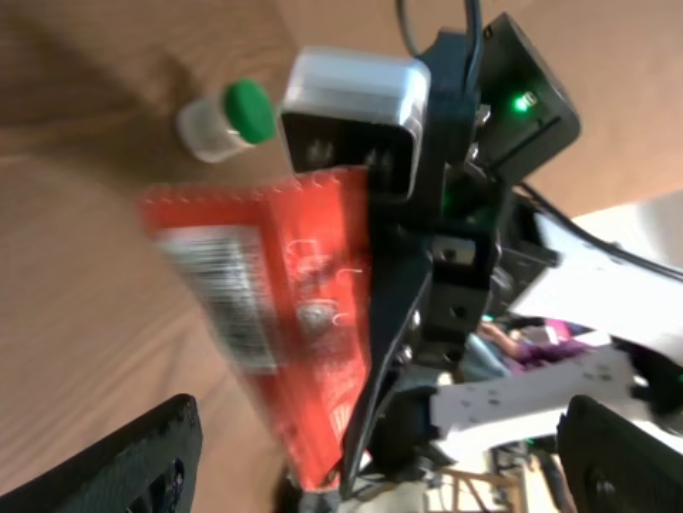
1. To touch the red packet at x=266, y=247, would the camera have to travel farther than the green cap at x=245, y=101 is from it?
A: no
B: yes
A
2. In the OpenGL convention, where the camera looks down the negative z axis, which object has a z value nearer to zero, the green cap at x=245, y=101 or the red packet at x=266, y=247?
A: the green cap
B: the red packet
B
